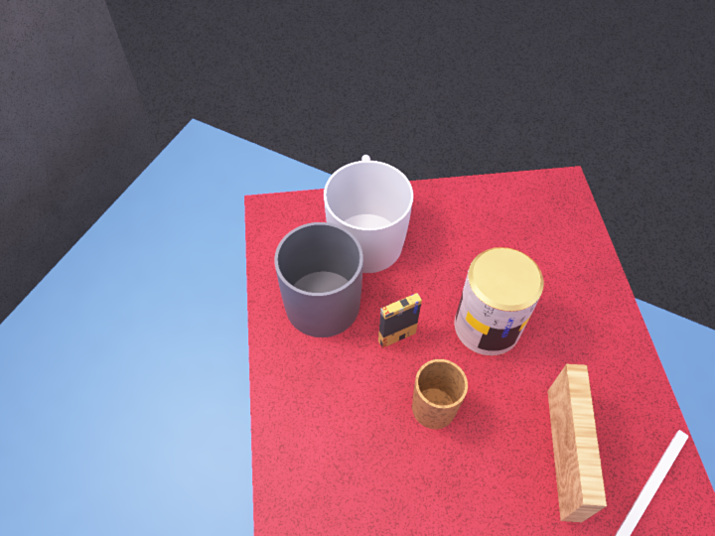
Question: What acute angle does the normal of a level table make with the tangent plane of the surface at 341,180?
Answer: 1 deg

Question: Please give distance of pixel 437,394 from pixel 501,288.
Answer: 0.138 metres

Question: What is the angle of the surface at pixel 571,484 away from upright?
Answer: 0 deg

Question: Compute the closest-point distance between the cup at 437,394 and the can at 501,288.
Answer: 0.053 metres

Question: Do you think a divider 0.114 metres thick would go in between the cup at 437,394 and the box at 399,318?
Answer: no

